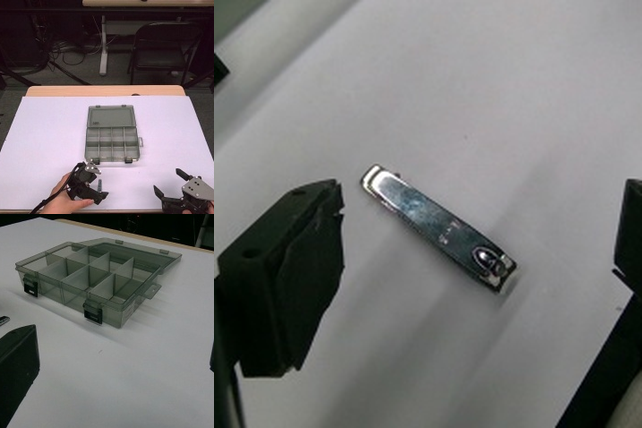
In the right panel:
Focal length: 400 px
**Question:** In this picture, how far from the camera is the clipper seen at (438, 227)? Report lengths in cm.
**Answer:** 12.6 cm

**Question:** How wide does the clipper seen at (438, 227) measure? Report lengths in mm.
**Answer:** 12 mm

